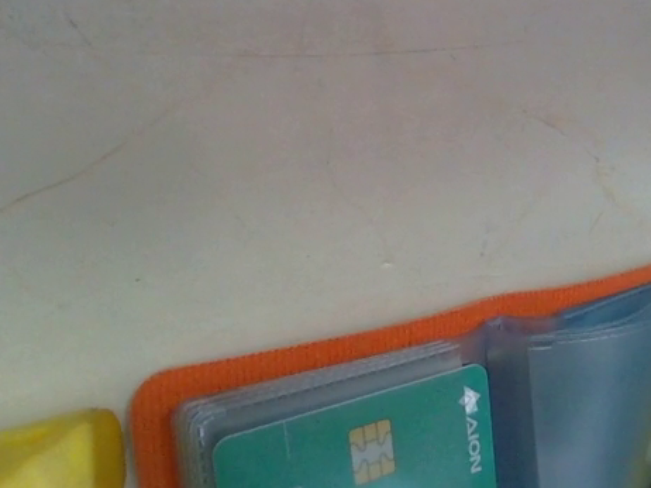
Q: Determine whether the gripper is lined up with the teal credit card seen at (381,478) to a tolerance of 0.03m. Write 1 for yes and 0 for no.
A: 1
